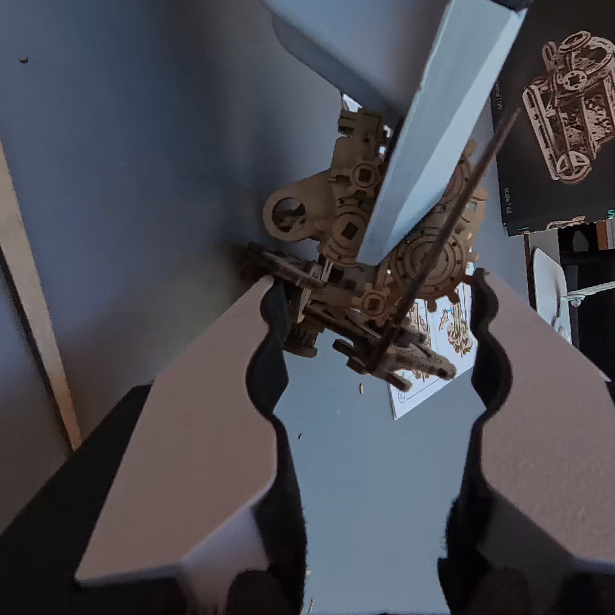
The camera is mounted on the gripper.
| true distance pixel (2, 542) to pixel (219, 262) | 10.1 cm |
| depth of pixel (38, 538) | 7.2 cm |
| pixel (609, 271) or pixel (2, 542) nearer camera | pixel (2, 542) |
| lens-to-pixel (413, 235) distance | 13.1 cm |
| distance between pixel (413, 235) and pixel (38, 538) | 10.2 cm |
| camera depth of pixel (219, 262) | 16.1 cm |
| pixel (420, 256) distance from lens | 13.0 cm |
